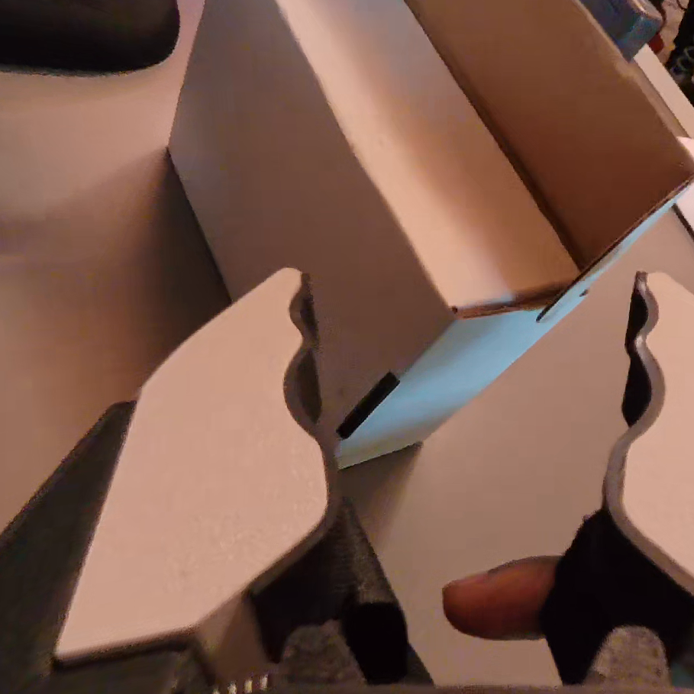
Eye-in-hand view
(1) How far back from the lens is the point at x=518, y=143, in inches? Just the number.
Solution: 6.9
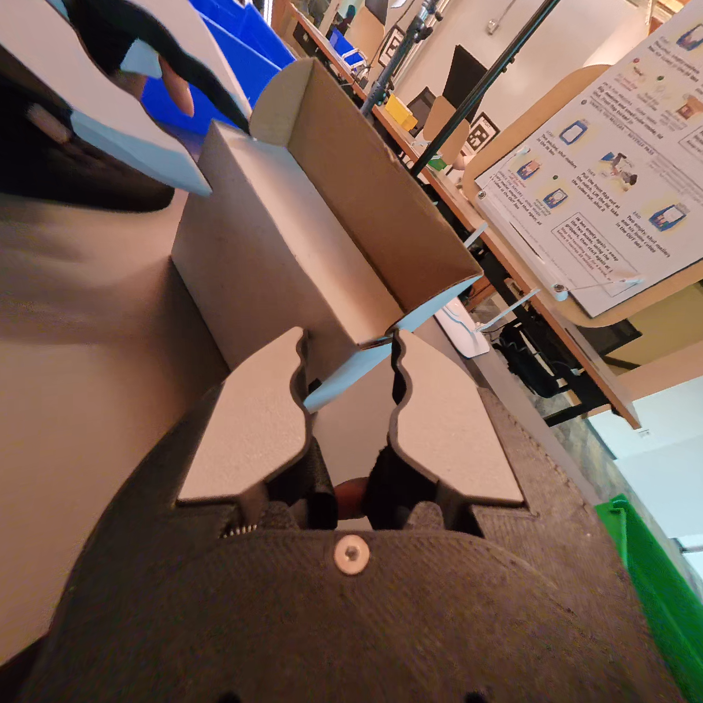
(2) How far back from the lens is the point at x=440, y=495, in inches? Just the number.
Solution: 2.5
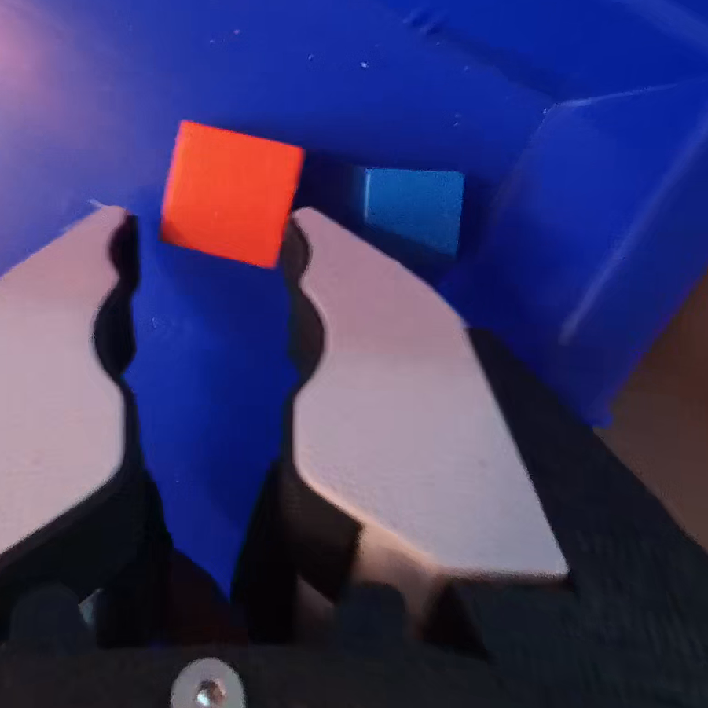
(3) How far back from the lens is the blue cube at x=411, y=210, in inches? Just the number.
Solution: 5.3
